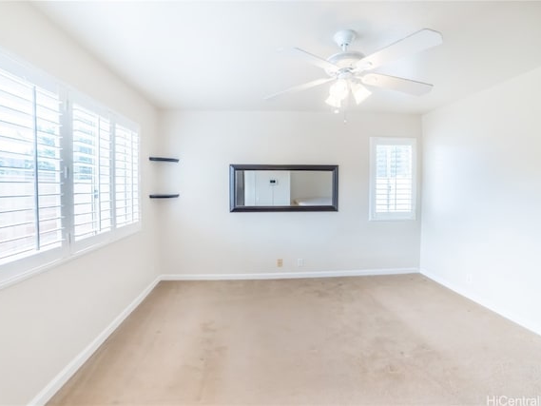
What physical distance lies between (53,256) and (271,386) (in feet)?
5.64

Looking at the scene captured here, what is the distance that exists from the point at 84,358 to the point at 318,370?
72.3 inches

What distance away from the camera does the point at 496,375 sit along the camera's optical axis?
6.16ft

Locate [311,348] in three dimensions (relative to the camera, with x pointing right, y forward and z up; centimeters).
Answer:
(35, 214, -126)

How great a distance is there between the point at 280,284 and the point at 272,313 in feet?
2.67

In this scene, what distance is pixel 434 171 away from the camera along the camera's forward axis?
371 cm

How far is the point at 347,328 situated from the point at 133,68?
3.23 metres

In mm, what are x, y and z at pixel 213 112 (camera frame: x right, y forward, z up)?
(-839, 3551, 1313)

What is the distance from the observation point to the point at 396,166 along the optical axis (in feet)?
12.8

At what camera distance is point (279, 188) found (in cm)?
369

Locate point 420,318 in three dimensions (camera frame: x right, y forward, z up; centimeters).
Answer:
(159, 269, -122)

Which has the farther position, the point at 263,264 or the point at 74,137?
the point at 263,264

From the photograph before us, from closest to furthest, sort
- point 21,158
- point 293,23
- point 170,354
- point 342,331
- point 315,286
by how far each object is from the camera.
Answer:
point 21,158
point 293,23
point 170,354
point 342,331
point 315,286

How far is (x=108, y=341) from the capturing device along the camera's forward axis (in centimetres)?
215

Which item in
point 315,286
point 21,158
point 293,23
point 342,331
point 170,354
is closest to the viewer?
point 21,158

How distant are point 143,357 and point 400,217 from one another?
380 cm

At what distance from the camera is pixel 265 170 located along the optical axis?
3631 mm

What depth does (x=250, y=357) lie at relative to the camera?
2016mm

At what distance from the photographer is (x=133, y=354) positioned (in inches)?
78.5

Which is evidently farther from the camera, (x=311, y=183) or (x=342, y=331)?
(x=311, y=183)

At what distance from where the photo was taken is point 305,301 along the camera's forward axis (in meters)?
3.02

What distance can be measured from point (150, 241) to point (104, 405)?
1.98m

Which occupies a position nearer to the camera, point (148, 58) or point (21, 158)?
point (21, 158)
